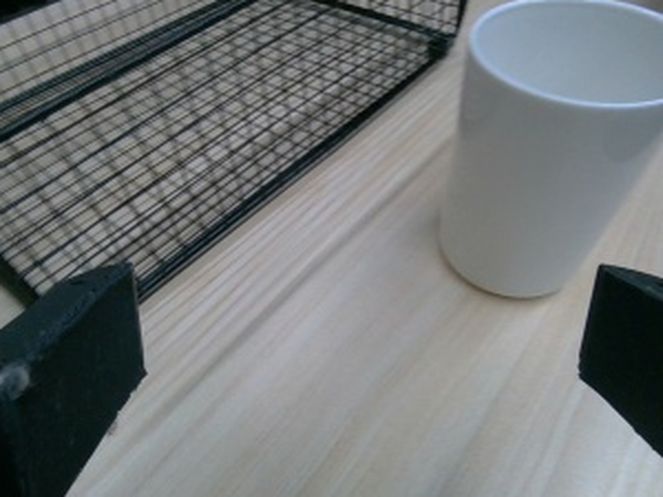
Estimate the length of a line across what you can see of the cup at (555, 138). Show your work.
Actual span ≈ 6.7 cm
Edge pixels: (462, 75), (628, 189)
Apparent span = √((628 − 462)² + (189 − 75)²) = 201 px
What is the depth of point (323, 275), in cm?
22.2
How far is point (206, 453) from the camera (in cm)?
17.1
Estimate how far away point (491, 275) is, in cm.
19.9
